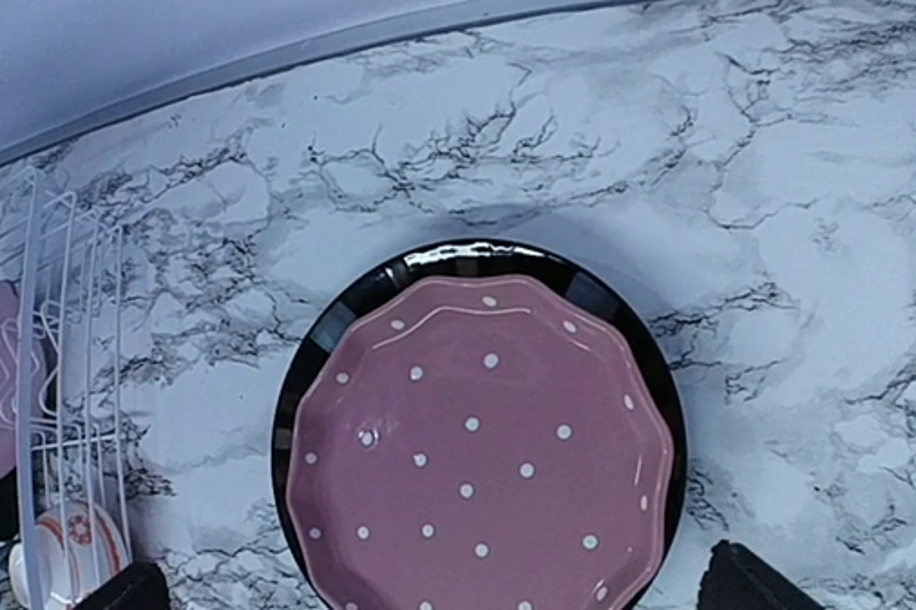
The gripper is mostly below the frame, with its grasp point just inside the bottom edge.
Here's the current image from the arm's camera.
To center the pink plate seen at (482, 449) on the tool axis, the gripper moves 2.5 cm right and 11.0 cm down.
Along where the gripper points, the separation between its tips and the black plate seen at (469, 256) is 22.4 cm.
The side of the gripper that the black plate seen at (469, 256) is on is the right.
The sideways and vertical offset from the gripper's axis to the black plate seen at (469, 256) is 2.0 cm right and 3.7 cm down.
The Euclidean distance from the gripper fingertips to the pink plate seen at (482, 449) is 19.8 cm.
